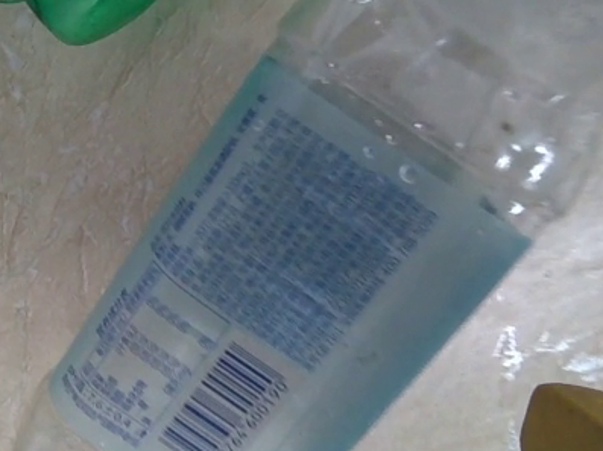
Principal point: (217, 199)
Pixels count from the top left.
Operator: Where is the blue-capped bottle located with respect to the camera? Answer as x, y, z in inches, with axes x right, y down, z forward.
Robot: [-0.3, 1.2, 3.9]
